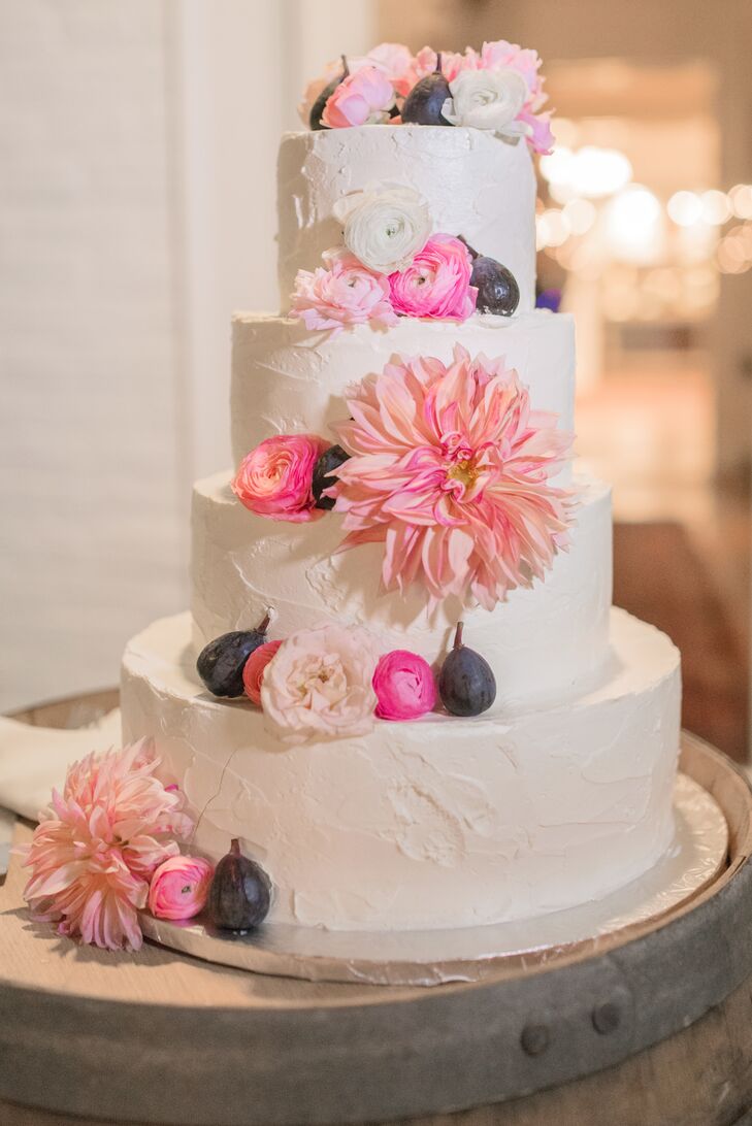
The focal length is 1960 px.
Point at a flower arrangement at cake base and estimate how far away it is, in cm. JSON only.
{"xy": [116, 854], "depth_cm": 115.3}
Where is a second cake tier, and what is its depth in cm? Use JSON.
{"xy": [354, 591], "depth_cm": 116.1}
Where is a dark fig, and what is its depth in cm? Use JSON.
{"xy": [466, 681], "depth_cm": 113.6}
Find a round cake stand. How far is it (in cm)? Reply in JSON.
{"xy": [473, 940], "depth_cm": 113.0}
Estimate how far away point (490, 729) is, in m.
1.132
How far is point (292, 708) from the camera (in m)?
1.115
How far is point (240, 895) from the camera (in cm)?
113.7
